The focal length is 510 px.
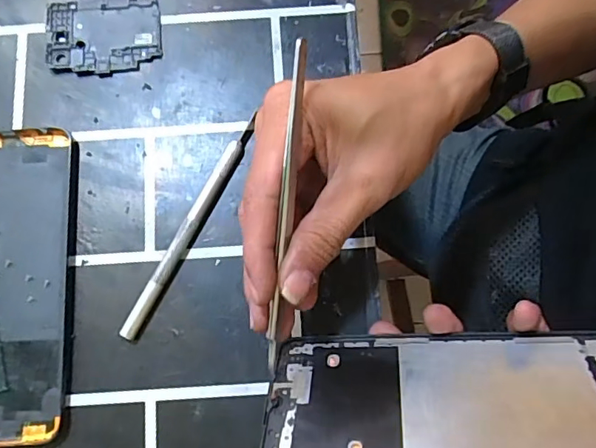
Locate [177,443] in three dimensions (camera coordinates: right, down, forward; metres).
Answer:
(-0.060, 0.109, 0.257)

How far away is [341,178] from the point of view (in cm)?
22.0

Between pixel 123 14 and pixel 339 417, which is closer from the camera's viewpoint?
pixel 339 417

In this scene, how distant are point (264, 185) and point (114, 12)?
6.78 inches

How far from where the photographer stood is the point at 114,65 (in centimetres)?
29.4

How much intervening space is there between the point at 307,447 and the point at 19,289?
0.170 metres

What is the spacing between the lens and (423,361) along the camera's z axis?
24.0 cm

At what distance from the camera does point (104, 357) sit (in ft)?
0.865

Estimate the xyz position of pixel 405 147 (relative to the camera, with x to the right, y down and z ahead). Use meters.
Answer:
(0.046, -0.033, 0.222)

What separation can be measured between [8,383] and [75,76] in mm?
170

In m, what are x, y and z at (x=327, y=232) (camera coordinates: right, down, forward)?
(0.013, 0.003, 0.217)

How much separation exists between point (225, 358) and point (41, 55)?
0.203 meters

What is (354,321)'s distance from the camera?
0.872ft

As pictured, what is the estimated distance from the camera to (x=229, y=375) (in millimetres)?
264

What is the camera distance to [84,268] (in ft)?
0.897

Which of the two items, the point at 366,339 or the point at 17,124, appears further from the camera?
the point at 17,124

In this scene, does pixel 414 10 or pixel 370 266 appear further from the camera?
pixel 414 10

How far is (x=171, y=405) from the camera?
0.852 feet

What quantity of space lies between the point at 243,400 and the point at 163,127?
0.153 metres

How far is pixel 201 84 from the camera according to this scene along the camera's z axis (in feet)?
0.967

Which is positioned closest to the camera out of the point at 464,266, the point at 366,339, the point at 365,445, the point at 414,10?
the point at 365,445

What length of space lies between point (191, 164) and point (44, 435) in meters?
0.155

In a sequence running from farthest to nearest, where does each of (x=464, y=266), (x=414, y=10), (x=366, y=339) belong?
(x=414, y=10), (x=464, y=266), (x=366, y=339)
